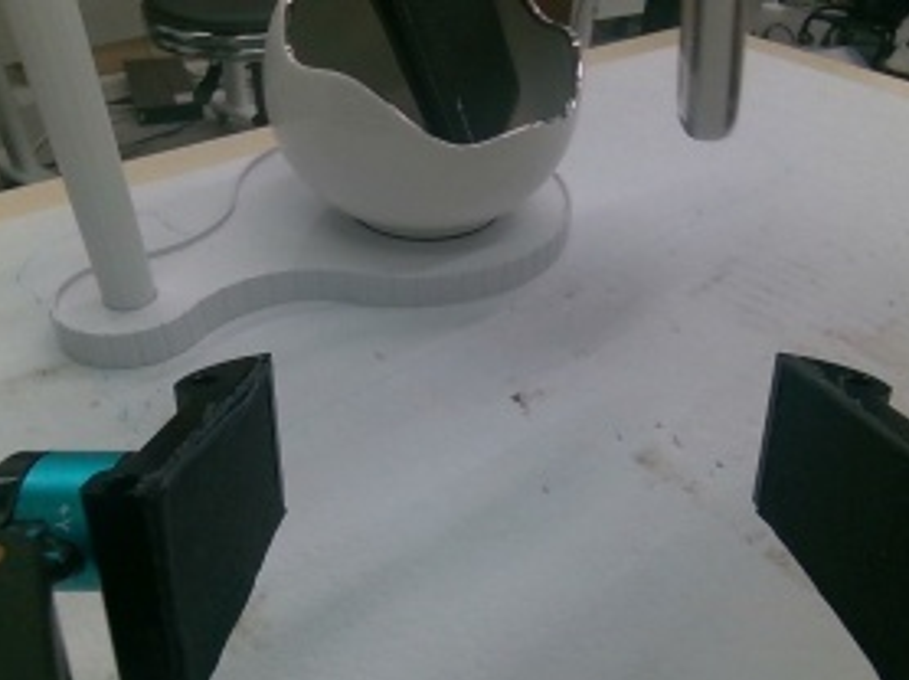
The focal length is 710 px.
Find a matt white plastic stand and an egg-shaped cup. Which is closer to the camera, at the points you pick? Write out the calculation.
Matt white plastic stand: at (305, 276), depth ≈ 30.1 cm
Egg-shaped cup: at (420, 155), depth ≈ 26.7 cm
Comparison: 26.7 < 30.1
Closer to the camera: egg-shaped cup
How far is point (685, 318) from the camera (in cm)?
30.9
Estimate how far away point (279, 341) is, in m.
0.283
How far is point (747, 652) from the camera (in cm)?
19.3
